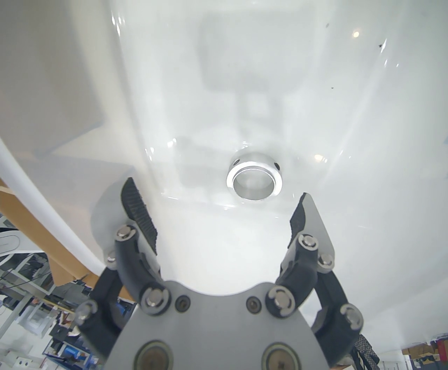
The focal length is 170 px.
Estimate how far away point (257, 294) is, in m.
0.062
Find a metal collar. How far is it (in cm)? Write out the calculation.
Location: (253, 178)
Endpoints: (229, 167), (282, 185)
Span in pixels = sqrt((282 - 229)**2 + (185 - 167)**2) = 56 px
True span ~ 4.8 cm
Depth = focal length * true span / span in pixels = 170 * 4.8 / 56 = 14.6 cm
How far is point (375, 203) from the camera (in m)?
0.149
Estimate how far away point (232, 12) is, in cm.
9.1
